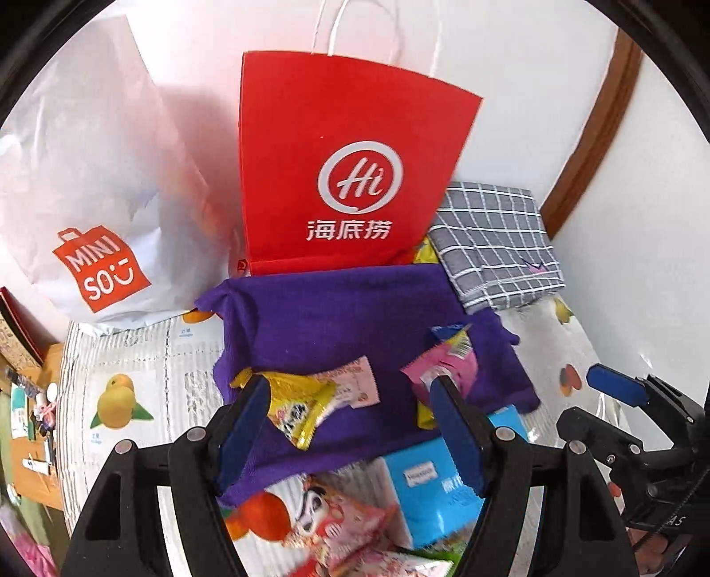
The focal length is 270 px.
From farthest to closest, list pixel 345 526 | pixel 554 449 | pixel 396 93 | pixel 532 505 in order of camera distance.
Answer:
pixel 532 505, pixel 396 93, pixel 345 526, pixel 554 449

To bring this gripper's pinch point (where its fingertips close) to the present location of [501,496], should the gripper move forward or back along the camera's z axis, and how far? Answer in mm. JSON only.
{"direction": "back", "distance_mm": 83}

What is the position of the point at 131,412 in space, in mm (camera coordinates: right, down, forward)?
(-230, 110, 201)

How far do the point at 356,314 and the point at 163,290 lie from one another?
224mm

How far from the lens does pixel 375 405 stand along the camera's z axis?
26.3 cm

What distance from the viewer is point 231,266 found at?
0.312 metres

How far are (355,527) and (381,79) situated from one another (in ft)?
1.123

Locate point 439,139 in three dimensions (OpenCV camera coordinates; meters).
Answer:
(0.089, -0.168, 0.223)

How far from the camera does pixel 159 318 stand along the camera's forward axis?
271mm

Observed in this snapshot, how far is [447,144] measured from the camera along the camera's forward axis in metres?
0.231

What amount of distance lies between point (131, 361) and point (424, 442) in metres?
0.320

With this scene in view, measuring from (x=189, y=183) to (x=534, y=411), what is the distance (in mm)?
493

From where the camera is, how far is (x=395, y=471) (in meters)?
0.182

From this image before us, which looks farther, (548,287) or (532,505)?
(548,287)

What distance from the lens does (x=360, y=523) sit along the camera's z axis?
153 millimetres

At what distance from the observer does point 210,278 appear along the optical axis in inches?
10.88

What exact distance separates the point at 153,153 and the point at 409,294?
1.105 ft

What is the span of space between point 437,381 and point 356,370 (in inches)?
6.59

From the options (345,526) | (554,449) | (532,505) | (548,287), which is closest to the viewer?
(554,449)

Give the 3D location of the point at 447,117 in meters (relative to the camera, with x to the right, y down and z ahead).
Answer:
(0.094, -0.184, 0.204)

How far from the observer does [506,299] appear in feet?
1.123

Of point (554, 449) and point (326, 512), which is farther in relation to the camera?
point (326, 512)

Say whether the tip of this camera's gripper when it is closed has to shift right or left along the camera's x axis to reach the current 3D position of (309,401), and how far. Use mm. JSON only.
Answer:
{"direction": "left", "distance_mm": 35}

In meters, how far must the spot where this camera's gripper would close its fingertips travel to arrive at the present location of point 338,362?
0.163

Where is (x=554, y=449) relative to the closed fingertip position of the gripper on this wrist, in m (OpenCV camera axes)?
(0.069, 0.013, -0.067)

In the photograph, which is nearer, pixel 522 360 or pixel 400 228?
pixel 400 228

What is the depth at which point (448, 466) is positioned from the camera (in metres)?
0.186
